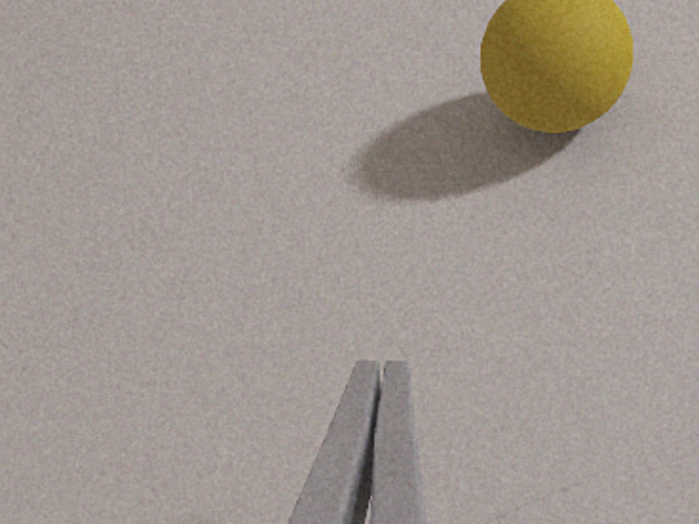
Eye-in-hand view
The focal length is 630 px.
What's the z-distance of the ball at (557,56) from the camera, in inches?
About 5.9 in.
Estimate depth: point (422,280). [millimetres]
About 170 mm.
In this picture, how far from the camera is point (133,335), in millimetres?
About 197 mm.
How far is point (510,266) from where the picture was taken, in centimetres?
About 16.2 cm.
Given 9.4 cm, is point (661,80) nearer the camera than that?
No.
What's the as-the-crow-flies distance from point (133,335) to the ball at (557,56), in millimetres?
About 143 mm.
